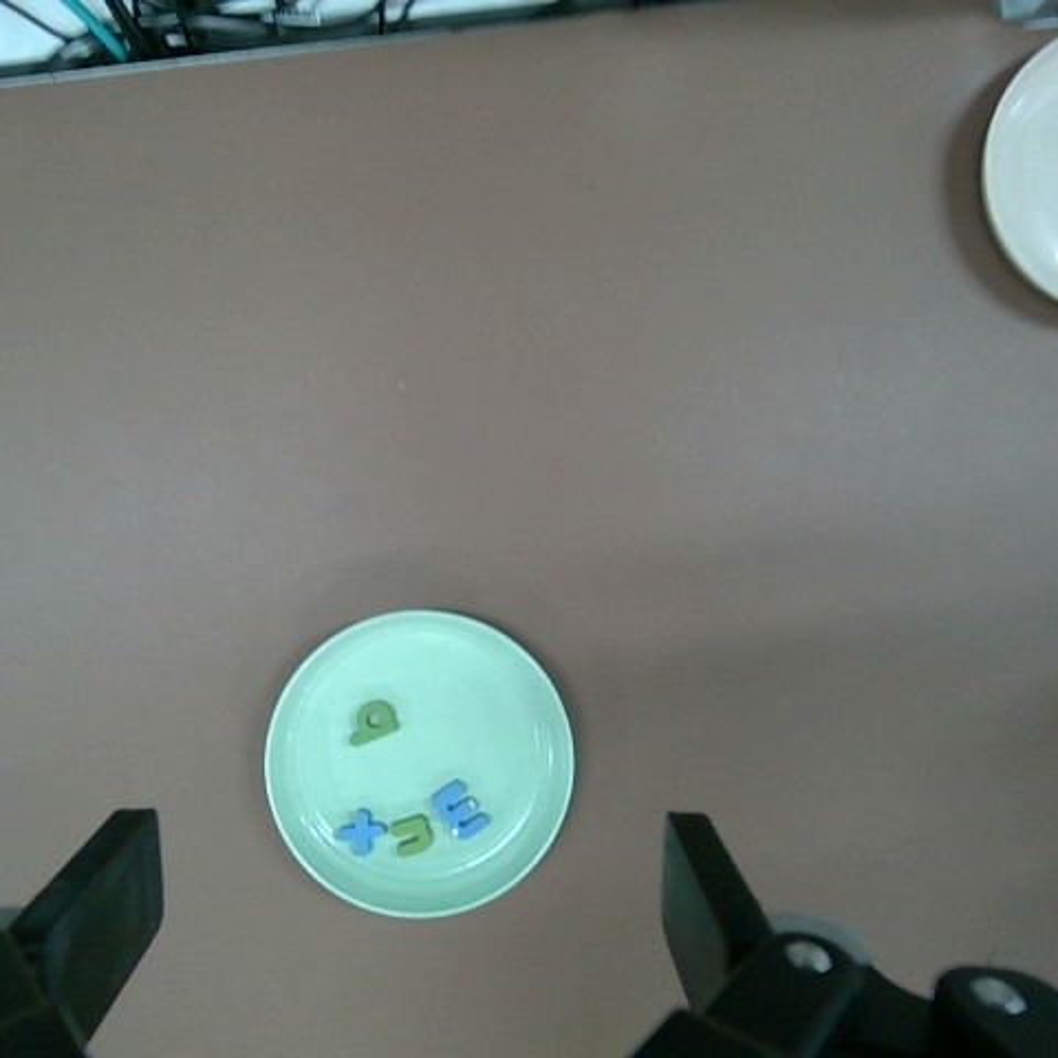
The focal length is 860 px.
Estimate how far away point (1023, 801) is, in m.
0.594
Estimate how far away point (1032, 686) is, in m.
0.595
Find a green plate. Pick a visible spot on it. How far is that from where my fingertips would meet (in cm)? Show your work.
Where the fingertips would meet: at (411, 861), depth ≈ 16.4 cm
Green plate: at (422, 759), depth ≈ 57.6 cm
Ahead = object depth − fingertip depth = 57.6 − 16.4 = 41.2 cm
Right of the fingertips ≈ -1.9 cm
Down from the fingertips ≈ 8.7 cm
Total distance = √(ahead² + right² + down²) = √(41.2² + (-1.9)² + 8.7²) = 42.2 cm
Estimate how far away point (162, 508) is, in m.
0.576
